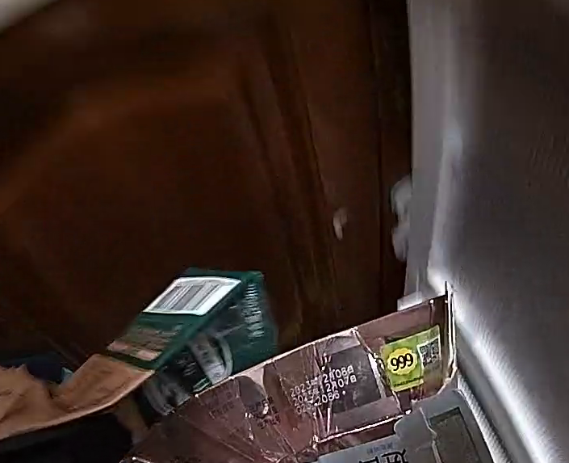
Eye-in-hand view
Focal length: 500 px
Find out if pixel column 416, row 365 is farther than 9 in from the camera no
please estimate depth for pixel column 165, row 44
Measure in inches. approx. 10 in
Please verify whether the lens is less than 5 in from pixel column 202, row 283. no
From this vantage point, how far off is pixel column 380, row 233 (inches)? approx. 17 in
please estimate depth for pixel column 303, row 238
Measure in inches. approx. 16 in
